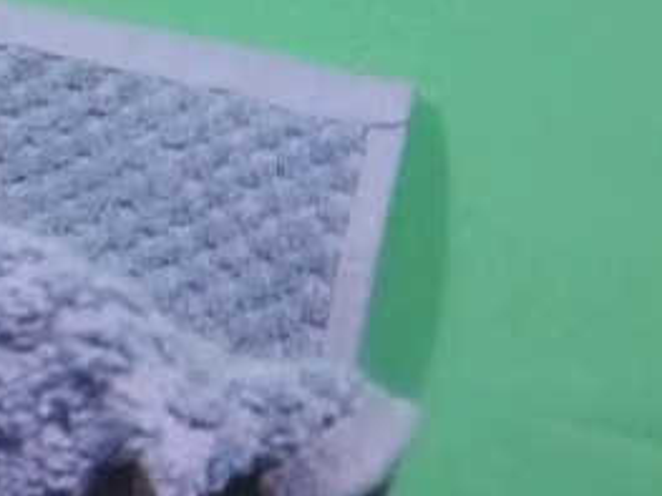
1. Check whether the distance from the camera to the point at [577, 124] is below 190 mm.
nope
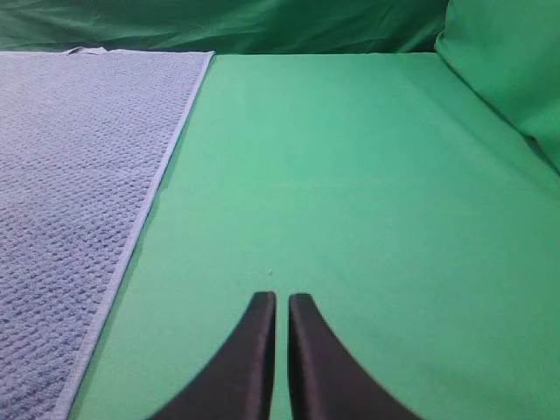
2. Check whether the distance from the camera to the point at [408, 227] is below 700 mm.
yep
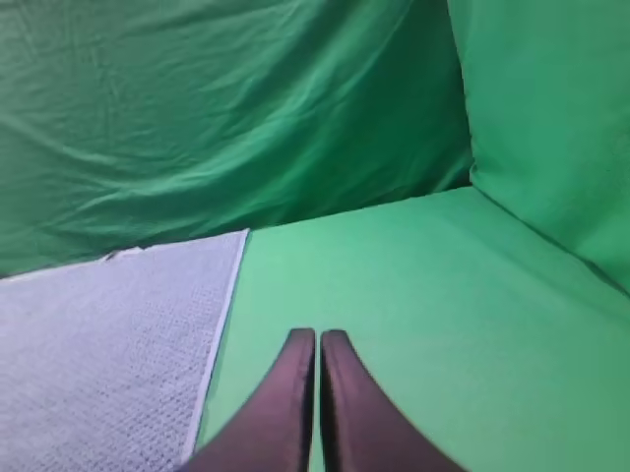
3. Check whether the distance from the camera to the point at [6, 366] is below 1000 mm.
yep
